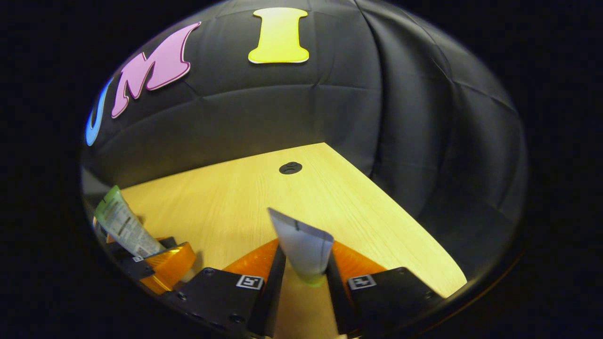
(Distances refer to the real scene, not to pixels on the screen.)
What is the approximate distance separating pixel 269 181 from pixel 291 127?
21.7cm

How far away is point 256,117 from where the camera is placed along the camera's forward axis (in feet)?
1.27

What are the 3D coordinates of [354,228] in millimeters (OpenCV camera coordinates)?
(72, 86, 187)

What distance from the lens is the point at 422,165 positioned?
16.22 inches

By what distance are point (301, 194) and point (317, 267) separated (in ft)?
0.60

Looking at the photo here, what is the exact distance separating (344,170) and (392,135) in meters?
0.32

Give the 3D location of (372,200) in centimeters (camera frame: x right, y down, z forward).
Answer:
(11.9, 5.2, 23.1)

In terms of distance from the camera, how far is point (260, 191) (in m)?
0.29

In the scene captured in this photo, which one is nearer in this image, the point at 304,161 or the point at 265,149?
the point at 304,161

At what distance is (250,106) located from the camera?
0.36 meters

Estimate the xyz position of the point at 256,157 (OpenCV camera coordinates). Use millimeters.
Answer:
(-144, -59, 457)

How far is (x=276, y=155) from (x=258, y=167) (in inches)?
3.28

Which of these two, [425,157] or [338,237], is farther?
[425,157]

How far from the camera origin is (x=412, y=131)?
0.40 meters

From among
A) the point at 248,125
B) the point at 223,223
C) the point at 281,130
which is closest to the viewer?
the point at 223,223

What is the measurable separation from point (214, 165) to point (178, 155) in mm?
138

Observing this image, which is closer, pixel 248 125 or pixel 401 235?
pixel 401 235

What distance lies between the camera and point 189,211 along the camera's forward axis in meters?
0.24

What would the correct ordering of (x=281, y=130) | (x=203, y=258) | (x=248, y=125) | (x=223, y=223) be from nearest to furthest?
(x=203, y=258) < (x=223, y=223) < (x=248, y=125) < (x=281, y=130)

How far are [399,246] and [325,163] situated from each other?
0.894 ft

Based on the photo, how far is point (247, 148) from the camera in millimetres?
445

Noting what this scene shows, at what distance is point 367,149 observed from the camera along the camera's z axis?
0.55 meters

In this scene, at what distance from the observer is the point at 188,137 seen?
1.136ft
